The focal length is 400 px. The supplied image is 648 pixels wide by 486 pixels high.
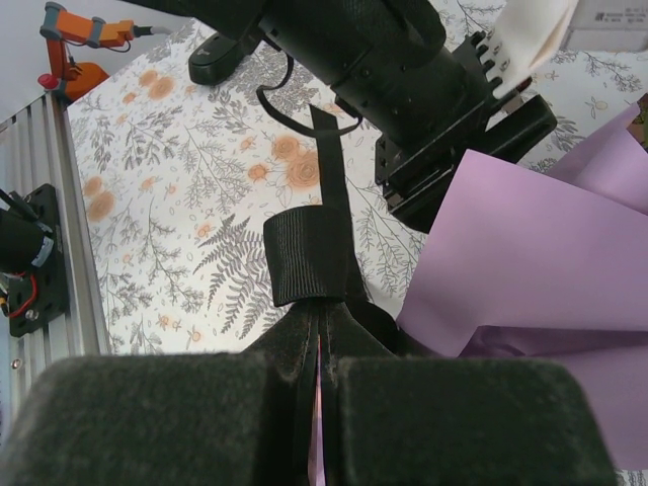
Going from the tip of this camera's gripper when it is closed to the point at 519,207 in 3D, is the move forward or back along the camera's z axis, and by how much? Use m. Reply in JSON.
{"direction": "forward", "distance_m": 0.030}

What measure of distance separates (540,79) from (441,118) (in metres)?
0.206

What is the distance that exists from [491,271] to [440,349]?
0.203 feet

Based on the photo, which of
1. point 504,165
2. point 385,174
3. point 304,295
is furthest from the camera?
point 385,174

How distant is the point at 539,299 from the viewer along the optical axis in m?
0.193

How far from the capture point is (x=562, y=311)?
192mm

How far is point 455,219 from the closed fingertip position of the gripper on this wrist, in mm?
84

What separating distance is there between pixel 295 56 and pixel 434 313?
156 millimetres

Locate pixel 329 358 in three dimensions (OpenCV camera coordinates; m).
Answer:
(0.001, 0.023, 0.078)

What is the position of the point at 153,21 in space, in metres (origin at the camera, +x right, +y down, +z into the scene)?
(-0.275, -0.350, 0.629)

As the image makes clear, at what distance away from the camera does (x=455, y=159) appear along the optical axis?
0.219 m

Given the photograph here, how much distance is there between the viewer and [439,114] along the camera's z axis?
209mm

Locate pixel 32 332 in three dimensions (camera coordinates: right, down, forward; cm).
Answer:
(-31.7, 9.9, 42.6)

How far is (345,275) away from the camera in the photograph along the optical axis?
4.72 inches

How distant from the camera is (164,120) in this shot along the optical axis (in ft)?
1.656

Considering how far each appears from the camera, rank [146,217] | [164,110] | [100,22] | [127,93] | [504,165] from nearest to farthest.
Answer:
[504,165] → [146,217] → [164,110] → [127,93] → [100,22]

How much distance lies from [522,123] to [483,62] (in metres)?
0.040

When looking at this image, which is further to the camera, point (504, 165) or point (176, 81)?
point (176, 81)

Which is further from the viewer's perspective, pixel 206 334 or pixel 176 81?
pixel 176 81

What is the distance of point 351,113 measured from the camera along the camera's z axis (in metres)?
0.244

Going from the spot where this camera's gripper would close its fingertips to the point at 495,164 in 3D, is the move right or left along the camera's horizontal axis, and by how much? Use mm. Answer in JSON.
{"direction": "right", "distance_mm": 78}

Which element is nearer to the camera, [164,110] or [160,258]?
[160,258]

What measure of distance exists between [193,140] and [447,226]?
366 mm

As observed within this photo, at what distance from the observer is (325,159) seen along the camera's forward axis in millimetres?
392

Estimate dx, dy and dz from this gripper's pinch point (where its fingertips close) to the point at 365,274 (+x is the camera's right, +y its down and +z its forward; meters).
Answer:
(0.034, 0.008, 0.180)

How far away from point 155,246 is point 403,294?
266 mm

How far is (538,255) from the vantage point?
0.604 feet
